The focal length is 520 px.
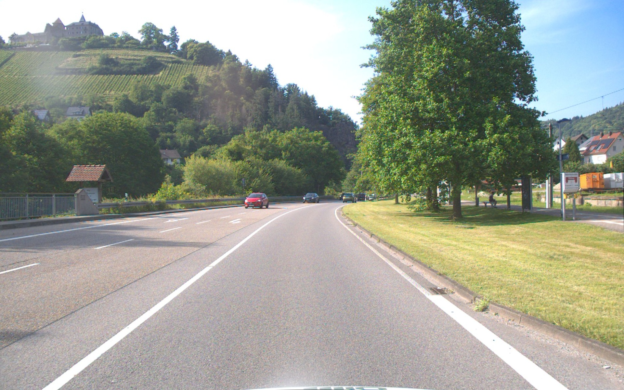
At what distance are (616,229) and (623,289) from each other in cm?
1102

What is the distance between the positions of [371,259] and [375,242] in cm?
433

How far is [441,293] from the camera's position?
838 centimetres

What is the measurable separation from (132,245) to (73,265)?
4.14m

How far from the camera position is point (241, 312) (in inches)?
271

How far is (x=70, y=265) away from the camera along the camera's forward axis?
10976mm

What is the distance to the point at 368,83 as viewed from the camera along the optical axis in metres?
40.7

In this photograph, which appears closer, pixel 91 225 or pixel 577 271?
pixel 577 271

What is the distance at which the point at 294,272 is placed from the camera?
33.6 ft

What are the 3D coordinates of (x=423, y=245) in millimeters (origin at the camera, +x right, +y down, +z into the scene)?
(2968, 1415, 14590)

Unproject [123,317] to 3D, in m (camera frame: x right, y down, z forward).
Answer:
(-2.40, 1.49, 6.51)

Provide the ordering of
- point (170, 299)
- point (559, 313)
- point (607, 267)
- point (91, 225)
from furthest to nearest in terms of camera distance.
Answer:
point (91, 225) > point (607, 267) > point (170, 299) > point (559, 313)

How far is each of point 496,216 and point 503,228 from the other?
9839 millimetres

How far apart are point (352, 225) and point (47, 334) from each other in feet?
68.2

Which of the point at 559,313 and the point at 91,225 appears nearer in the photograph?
the point at 559,313

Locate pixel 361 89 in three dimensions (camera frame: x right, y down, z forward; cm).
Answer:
(327, -712, 3843)

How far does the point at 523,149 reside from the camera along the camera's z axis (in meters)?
25.0

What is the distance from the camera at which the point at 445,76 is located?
29.2 metres

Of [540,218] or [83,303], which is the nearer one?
[83,303]

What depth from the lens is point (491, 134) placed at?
24.8 m

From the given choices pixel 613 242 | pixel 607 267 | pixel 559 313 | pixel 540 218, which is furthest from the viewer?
pixel 540 218

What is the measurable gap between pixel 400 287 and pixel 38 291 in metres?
5.67

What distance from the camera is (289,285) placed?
8.90 metres
